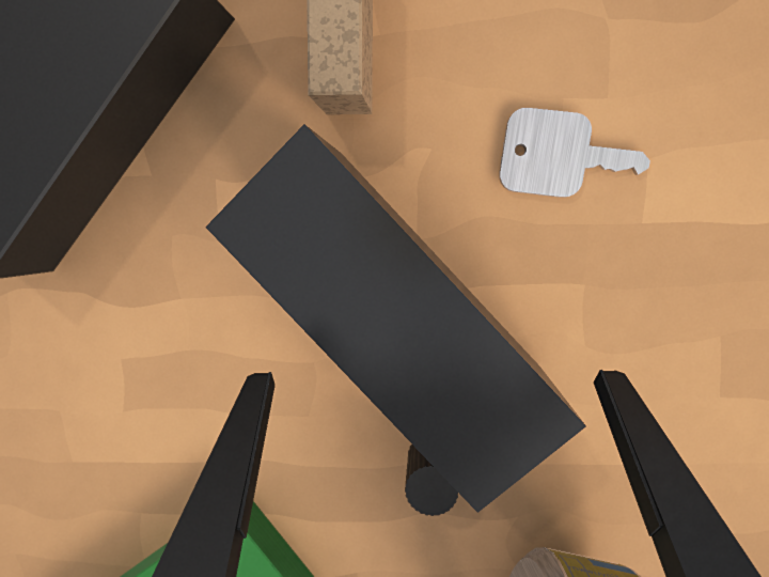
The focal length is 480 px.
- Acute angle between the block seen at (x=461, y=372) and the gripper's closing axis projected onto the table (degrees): 47
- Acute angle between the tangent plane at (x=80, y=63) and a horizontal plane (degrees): 0
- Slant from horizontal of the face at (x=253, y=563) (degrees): 0
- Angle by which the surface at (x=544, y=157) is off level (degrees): 0
